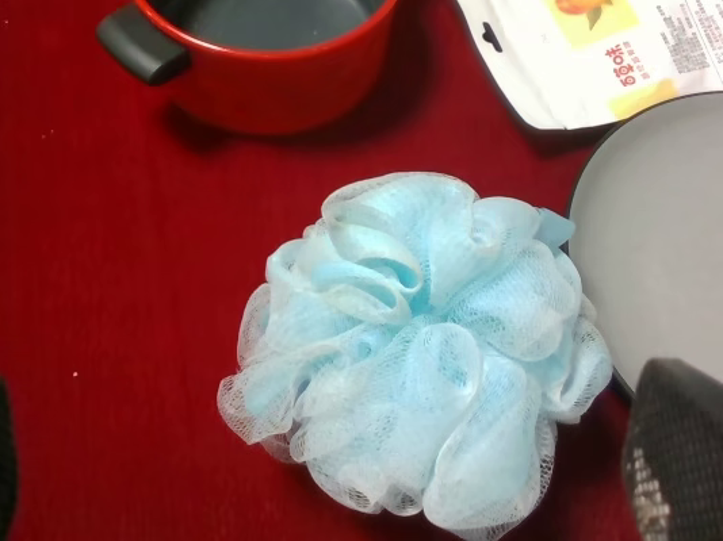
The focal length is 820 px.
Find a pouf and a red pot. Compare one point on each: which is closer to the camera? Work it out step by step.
Pouf: pixel (420, 352), depth ≈ 27.9 cm
Red pot: pixel (275, 83), depth ≈ 40.6 cm
Comparison: 27.9 < 40.6
Answer: pouf
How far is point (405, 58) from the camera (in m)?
0.493
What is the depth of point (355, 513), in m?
0.344
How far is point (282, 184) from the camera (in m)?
0.439
